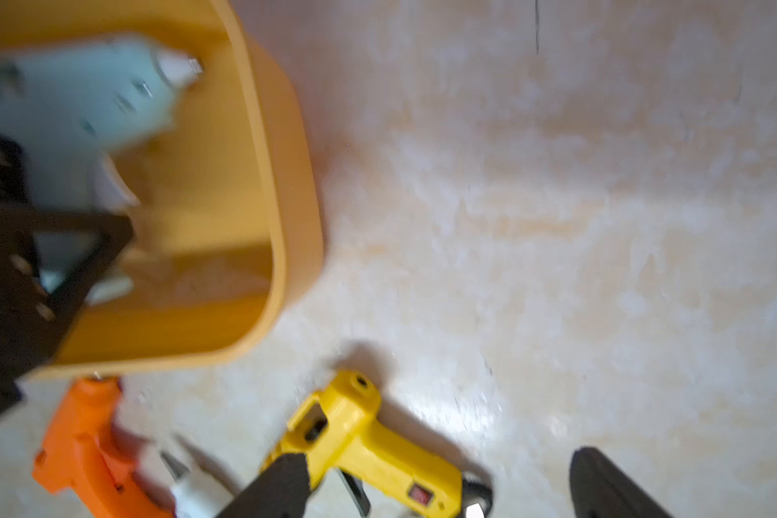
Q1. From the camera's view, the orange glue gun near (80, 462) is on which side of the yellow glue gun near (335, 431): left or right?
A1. left

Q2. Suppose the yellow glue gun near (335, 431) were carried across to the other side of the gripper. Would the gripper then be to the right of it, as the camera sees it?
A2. no

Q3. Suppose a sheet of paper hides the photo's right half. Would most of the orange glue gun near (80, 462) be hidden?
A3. no

